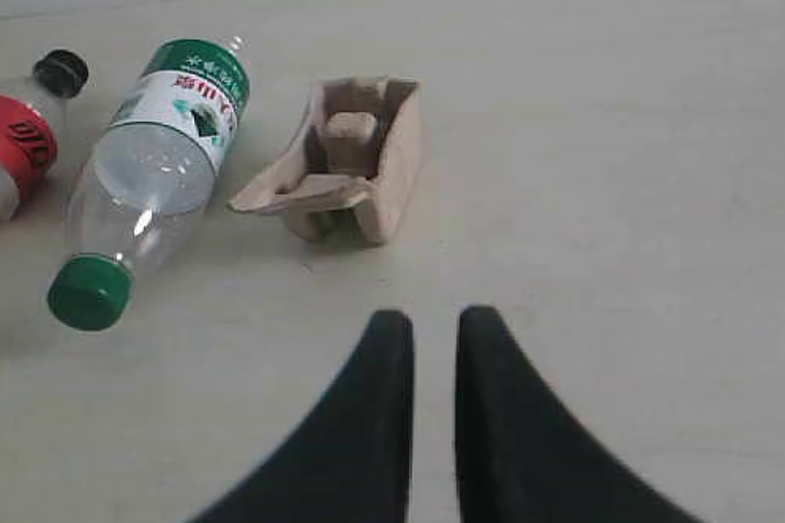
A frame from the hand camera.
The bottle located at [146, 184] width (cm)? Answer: 6.2
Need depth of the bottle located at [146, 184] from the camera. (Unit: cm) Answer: 38.6
